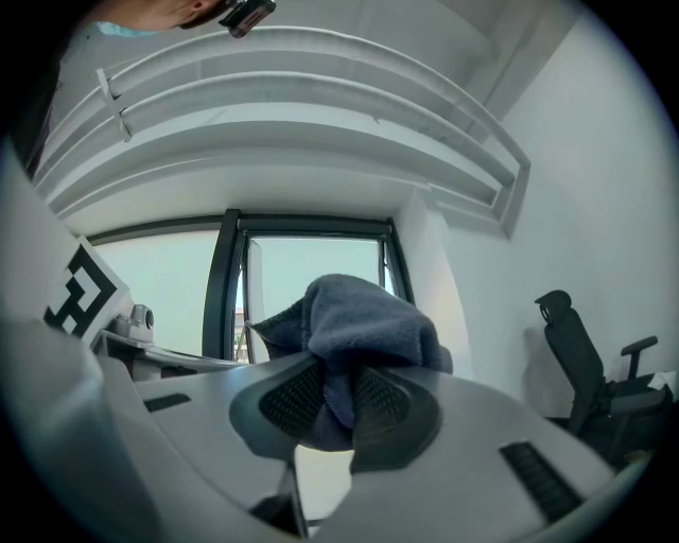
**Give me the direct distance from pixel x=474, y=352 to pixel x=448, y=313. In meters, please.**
0.181 m.

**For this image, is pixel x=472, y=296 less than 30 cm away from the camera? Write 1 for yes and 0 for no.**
0

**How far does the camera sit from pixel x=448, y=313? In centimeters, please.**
54.0 cm.

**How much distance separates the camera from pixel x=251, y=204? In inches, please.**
28.3 in.

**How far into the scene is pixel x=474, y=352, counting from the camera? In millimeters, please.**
444 mm.

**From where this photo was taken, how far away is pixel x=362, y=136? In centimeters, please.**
57.8 cm.

